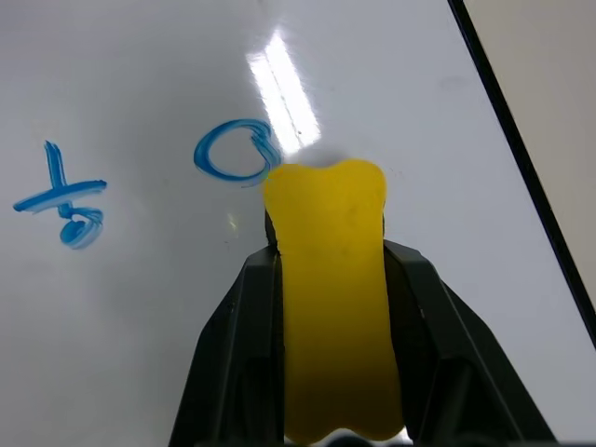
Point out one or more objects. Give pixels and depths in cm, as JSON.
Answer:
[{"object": "cross", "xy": [61, 200], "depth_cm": 11.4}, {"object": "circle", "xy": [232, 152], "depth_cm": 11.6}, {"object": "eraser", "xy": [330, 279], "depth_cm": 8.1}]

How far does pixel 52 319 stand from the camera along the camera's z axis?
11.4 centimetres

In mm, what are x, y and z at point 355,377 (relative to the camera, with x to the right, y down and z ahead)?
(13, 32, 75)

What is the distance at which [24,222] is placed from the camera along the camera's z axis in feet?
0.373

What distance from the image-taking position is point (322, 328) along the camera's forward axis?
78 millimetres

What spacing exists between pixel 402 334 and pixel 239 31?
0.101 metres

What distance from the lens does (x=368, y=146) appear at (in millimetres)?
117

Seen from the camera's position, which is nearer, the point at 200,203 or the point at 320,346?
the point at 320,346

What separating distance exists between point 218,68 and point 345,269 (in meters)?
0.077

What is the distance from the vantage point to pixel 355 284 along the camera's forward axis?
0.267ft

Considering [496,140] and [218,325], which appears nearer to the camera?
[218,325]

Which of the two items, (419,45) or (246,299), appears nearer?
(246,299)

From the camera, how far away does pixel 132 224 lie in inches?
4.51

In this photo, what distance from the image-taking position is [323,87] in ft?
0.382

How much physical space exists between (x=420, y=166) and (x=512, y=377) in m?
0.073

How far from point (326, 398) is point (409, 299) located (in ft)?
0.086

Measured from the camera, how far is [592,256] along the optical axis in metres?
0.123

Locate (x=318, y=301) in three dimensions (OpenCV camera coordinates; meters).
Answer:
(0.005, 0.017, 0.080)
